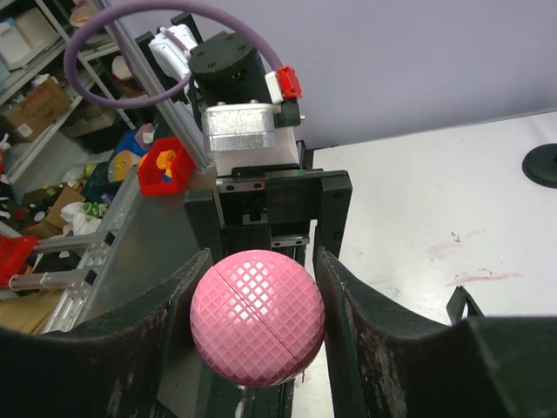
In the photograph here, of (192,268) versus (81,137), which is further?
(81,137)

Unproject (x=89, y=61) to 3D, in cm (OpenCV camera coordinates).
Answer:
(-128.5, -100.2, 226.5)

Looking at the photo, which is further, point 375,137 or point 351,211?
point 375,137

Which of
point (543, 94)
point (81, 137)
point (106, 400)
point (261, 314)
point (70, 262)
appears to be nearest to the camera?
point (106, 400)

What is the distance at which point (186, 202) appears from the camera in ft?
0.749

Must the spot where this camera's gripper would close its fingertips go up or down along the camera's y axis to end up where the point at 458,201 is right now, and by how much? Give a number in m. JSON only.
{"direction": "up", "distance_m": 0.038}

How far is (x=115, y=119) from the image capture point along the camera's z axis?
263.3 centimetres

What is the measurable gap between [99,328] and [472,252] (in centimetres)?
64.1

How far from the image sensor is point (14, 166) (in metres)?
1.961

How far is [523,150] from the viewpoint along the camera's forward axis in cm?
69.0

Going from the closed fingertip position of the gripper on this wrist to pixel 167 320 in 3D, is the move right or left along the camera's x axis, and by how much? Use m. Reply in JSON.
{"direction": "left", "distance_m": 0.022}

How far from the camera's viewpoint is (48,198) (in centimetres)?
204.4

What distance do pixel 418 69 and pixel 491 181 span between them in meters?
0.289

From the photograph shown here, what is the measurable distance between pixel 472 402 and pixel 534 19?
0.867 m

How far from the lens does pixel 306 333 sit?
0.103 meters

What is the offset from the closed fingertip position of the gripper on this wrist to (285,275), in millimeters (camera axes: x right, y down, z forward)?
(8, 1, -38)

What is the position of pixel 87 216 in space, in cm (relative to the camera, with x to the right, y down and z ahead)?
(-103.8, 3.0, 182.0)

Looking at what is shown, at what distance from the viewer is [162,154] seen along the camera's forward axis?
1.024m

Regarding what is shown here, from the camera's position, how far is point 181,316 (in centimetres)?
8.8

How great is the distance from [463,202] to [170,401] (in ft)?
2.278

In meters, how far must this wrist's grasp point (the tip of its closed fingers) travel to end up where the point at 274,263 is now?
0.034

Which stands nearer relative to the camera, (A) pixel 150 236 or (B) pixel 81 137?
(A) pixel 150 236

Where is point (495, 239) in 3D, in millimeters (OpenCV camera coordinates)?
(374, 49, 590)

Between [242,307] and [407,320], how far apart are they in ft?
0.164

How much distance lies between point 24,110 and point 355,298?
101.45 inches

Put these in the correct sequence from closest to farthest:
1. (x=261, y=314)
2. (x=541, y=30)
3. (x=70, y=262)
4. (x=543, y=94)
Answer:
(x=261, y=314), (x=541, y=30), (x=543, y=94), (x=70, y=262)

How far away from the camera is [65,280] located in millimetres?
848
